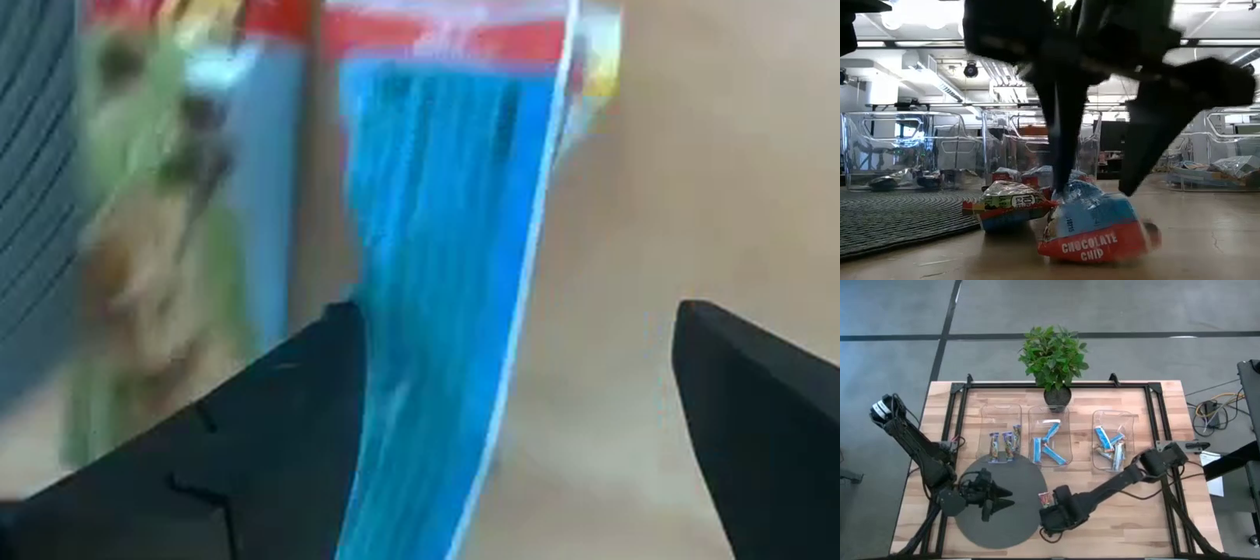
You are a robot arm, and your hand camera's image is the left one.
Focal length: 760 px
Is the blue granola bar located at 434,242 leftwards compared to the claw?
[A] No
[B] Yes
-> [B] Yes
